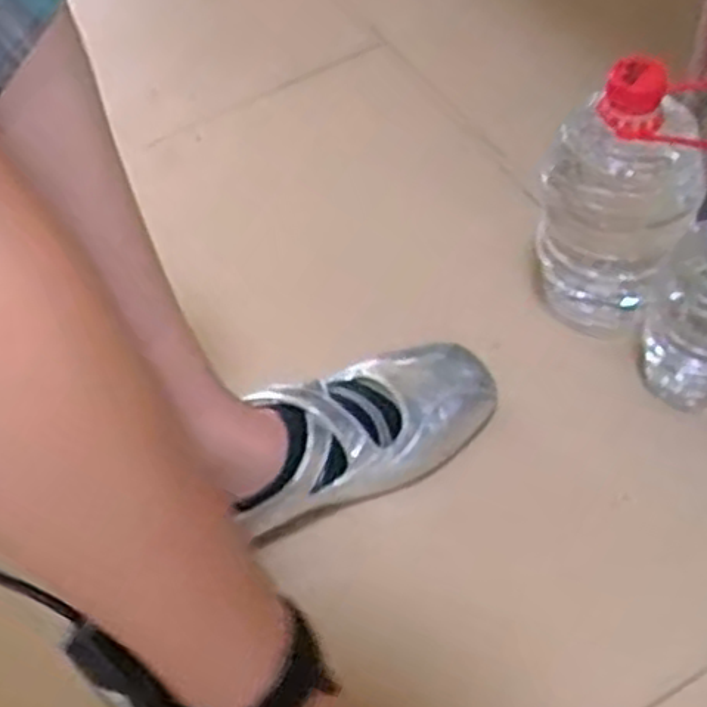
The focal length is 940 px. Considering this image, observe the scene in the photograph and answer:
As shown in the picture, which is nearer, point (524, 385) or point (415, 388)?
point (415, 388)

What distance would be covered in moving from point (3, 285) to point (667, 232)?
1.483 ft

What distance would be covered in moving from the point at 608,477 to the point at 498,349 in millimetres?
142

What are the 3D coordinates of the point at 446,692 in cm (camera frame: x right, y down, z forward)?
(5.2, 19.0, 52.3)

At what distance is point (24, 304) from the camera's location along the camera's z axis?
0.257 meters

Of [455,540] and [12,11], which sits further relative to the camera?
[455,540]

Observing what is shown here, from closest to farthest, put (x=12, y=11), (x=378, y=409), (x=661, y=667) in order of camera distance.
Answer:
(x=12, y=11)
(x=661, y=667)
(x=378, y=409)

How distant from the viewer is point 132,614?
31.5 centimetres

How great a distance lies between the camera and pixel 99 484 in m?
0.287

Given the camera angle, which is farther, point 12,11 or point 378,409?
point 378,409

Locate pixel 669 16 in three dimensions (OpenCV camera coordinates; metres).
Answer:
(0.393, -0.418, 1.157)

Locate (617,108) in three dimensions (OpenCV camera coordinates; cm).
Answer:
(16.6, -15.4, 58.4)

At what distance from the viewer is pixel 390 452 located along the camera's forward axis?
1.912 ft

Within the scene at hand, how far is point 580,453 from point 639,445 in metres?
0.039

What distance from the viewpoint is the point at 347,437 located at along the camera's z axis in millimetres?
557

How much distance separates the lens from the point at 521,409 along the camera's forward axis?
2.161 feet

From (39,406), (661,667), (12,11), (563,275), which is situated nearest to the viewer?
(39,406)

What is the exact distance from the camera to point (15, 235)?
250mm

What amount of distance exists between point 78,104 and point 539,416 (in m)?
0.395

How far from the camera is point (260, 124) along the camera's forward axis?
2.963 feet

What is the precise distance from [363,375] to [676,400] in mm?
220

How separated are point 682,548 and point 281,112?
0.551 meters

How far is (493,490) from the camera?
609 millimetres
